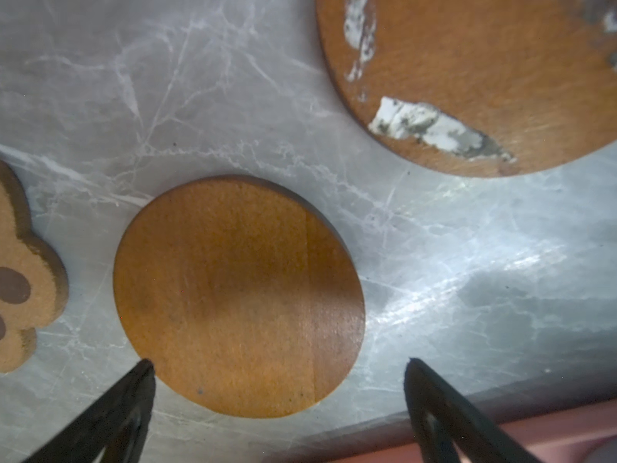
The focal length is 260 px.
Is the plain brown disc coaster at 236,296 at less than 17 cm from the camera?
yes

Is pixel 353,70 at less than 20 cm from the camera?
yes

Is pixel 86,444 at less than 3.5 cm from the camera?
no

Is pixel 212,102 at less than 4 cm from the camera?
no

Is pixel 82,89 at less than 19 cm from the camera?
yes

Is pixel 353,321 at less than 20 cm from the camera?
yes

